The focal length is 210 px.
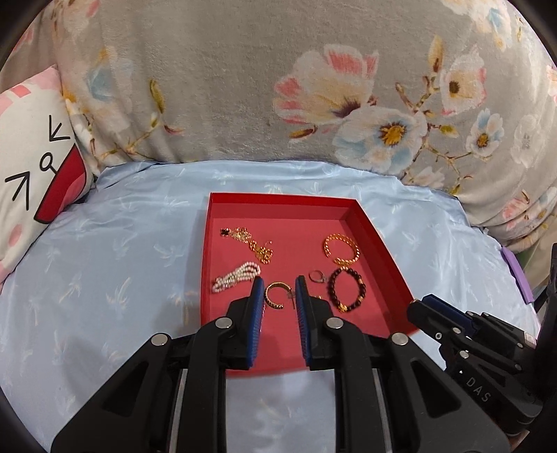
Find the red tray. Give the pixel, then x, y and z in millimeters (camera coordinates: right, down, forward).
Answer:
(379, 240), at (148, 22, 289)

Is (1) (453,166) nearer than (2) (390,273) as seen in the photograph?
No

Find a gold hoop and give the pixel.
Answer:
[275,295]

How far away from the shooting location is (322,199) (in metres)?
0.341

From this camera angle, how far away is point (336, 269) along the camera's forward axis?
29.1 centimetres

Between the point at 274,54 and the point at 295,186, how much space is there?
24.4 centimetres

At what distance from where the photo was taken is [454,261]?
1.150 feet

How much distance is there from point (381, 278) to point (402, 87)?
1.154 ft

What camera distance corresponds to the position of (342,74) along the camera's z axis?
291 millimetres

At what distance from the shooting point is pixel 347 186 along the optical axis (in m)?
0.404

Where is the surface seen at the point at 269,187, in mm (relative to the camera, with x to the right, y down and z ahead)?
(-16, -68, 375)

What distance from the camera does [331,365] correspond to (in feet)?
0.208

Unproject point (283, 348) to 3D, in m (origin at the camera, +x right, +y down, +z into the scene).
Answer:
(0.005, 0.132, 0.204)

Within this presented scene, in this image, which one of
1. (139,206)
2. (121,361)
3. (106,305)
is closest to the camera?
(121,361)

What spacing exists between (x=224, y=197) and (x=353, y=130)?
0.951 ft

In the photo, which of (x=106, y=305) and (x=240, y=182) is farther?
(x=240, y=182)

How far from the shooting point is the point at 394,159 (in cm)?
44.5

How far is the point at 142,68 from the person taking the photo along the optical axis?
238mm

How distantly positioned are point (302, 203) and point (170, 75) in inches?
12.74
